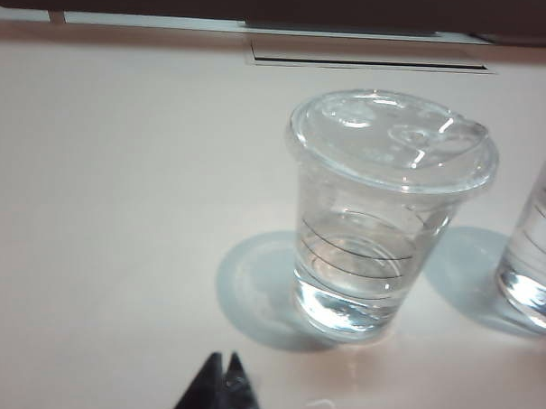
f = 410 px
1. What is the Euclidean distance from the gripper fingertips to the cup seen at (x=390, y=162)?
11.7cm.
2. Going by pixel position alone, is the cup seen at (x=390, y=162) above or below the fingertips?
Above.
